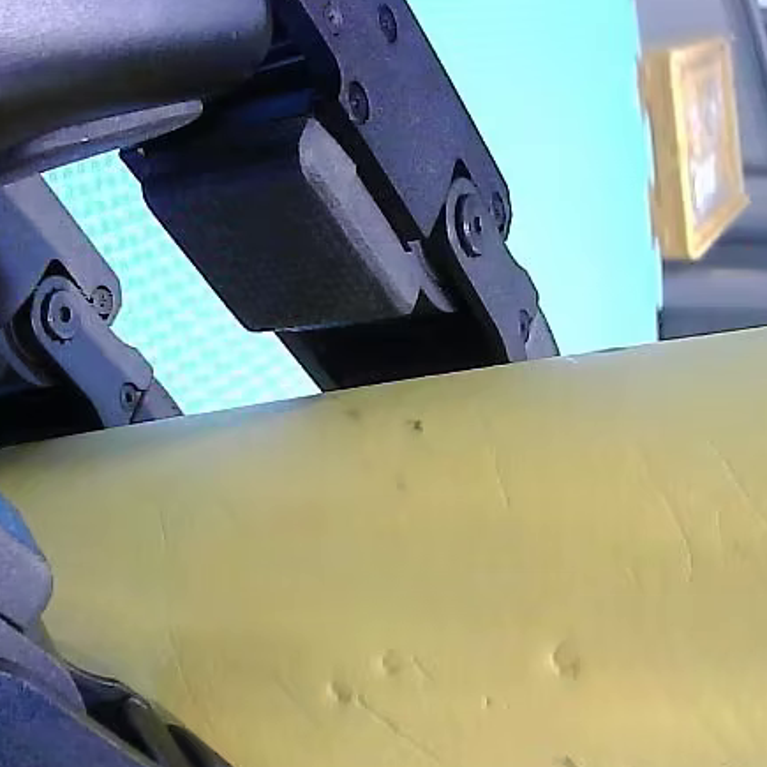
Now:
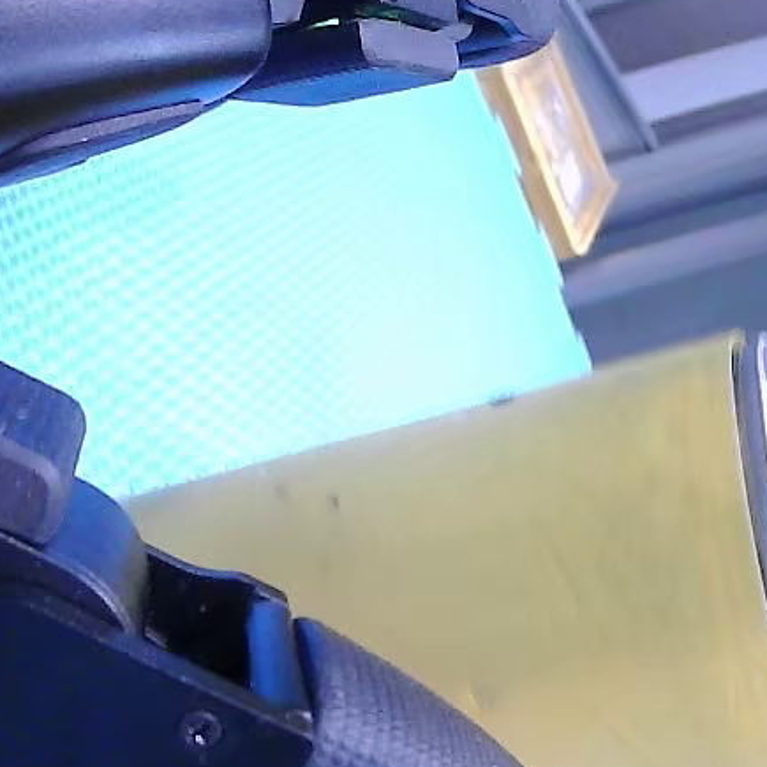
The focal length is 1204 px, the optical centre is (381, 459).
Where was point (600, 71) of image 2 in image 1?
[763, 84]
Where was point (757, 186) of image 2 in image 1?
out of view
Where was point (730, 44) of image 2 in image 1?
out of view
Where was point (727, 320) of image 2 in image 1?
out of view
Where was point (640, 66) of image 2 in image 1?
out of view
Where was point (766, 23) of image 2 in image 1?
out of view
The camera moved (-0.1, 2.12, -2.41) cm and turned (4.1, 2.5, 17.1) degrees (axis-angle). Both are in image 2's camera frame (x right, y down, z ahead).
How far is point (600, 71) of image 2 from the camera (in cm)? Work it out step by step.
In image 1: (763, 84)
Lens distortion: too large to triangulate
Estimated depth: about 255.8 cm
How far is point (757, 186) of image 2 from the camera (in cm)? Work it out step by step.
In image 1: out of view, so can't triangulate
Estimated depth: about 257.9 cm
